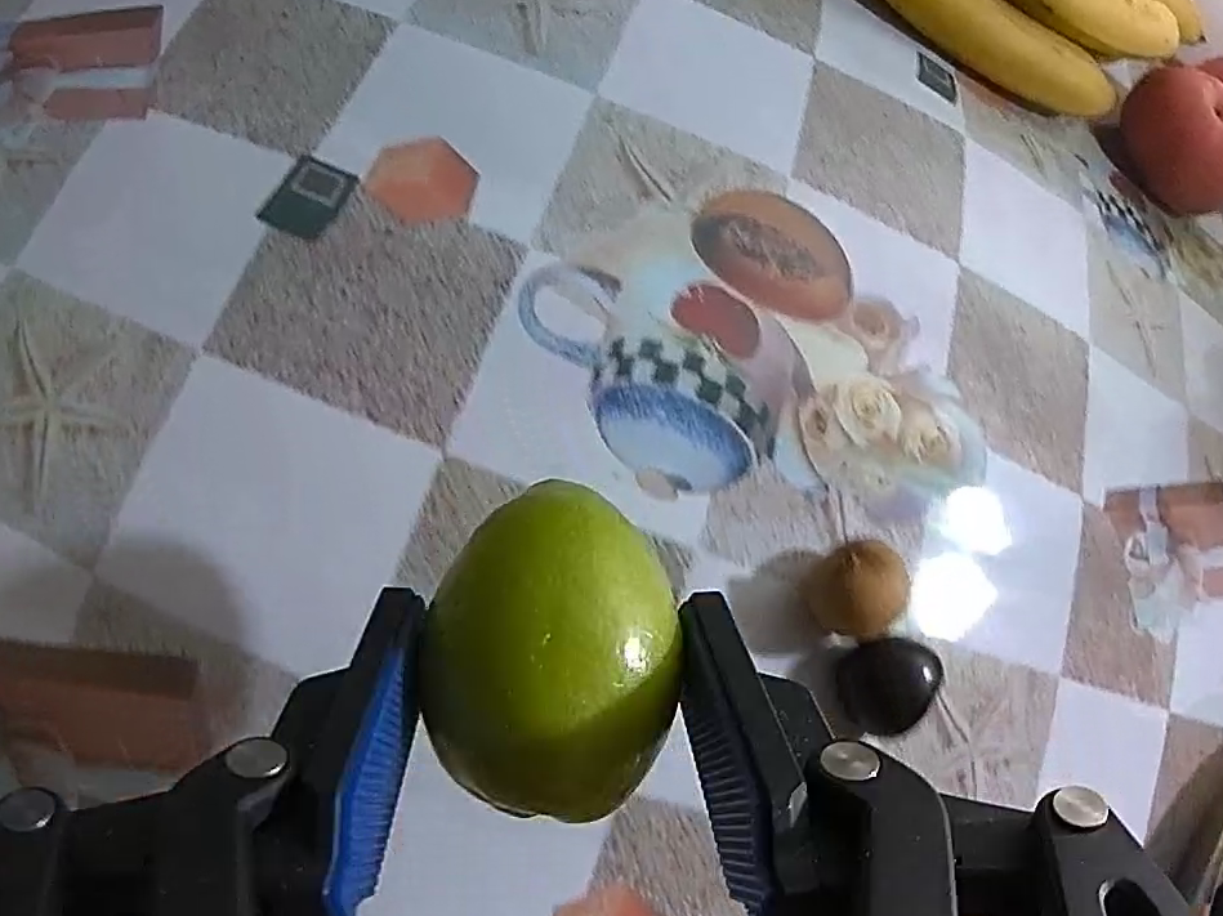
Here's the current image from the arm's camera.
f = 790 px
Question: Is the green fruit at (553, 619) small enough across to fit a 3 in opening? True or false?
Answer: true

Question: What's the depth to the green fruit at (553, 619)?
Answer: 10 cm or so.

